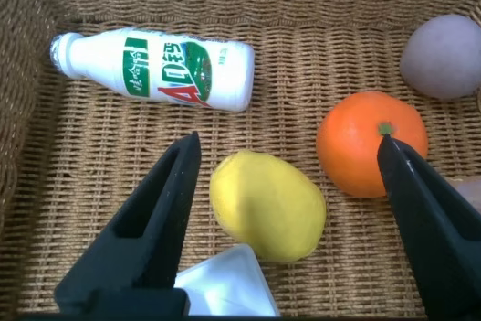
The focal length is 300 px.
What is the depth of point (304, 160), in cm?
24.1
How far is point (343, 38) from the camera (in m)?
0.285
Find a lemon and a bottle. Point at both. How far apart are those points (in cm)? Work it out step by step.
Lemon: at (266, 198), depth ≈ 16.7 cm
Bottle: at (186, 69), depth ≈ 20.4 cm
Gap in the image plane ≈ 10.0 cm
Depth gap = 20.4 − 16.7 = 3.7 cm
Distance = √(gap in the image plane² + depth gap²) = √(10.0² + 3.7²) = 10.7 cm
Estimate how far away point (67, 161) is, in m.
0.230
